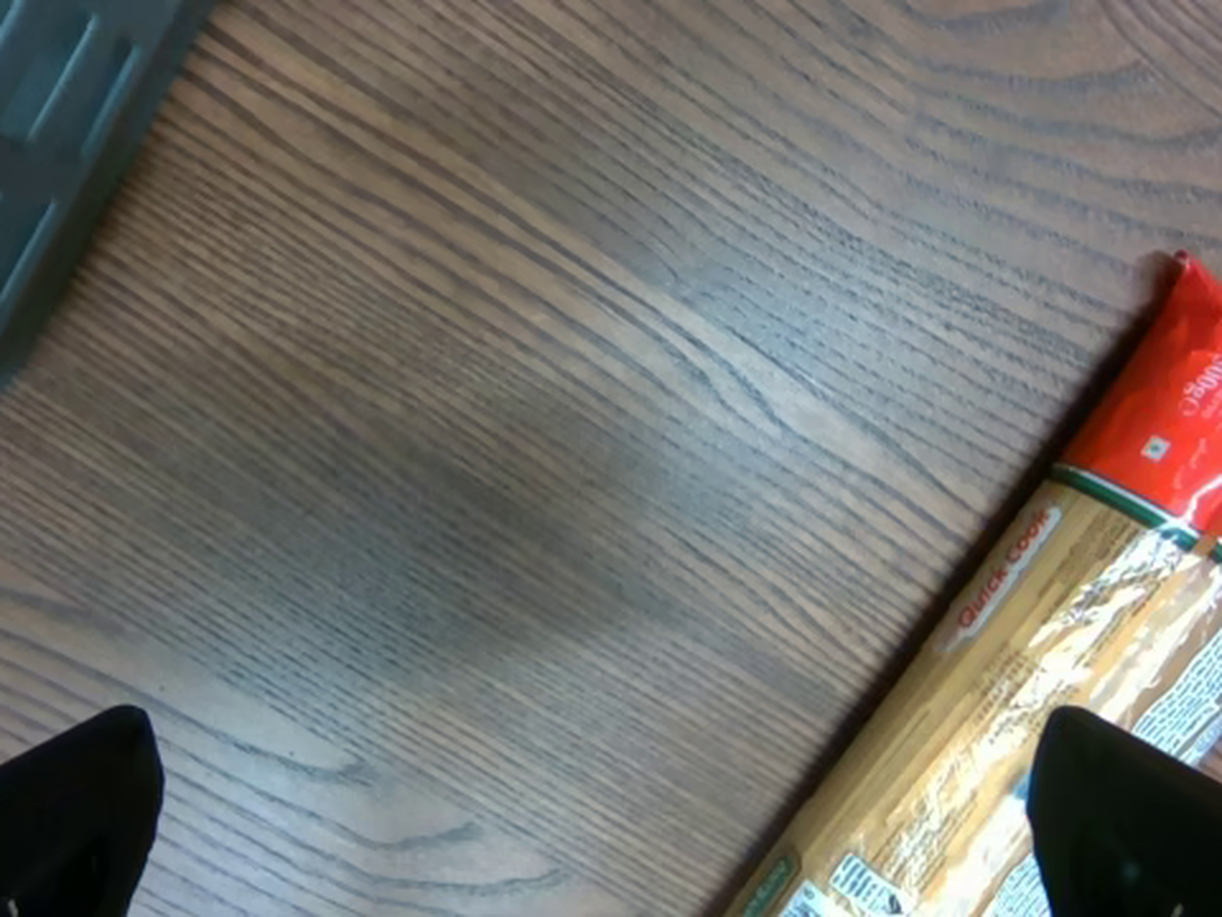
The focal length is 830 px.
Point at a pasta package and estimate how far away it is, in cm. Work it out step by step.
Pixel: (1154, 584)
Edges: (966, 588), (1203, 752)
Apparent size = √((1203 − 966)² + (752 − 588)²) = 288 px
Physical size ≈ 7.9 cm
Distance from the camera = focal length × physical size / apparent size = 830 × 7.9 / 288 = 22.8 cm
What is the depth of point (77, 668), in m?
0.234
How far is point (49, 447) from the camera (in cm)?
22.5
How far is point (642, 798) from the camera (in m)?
0.249
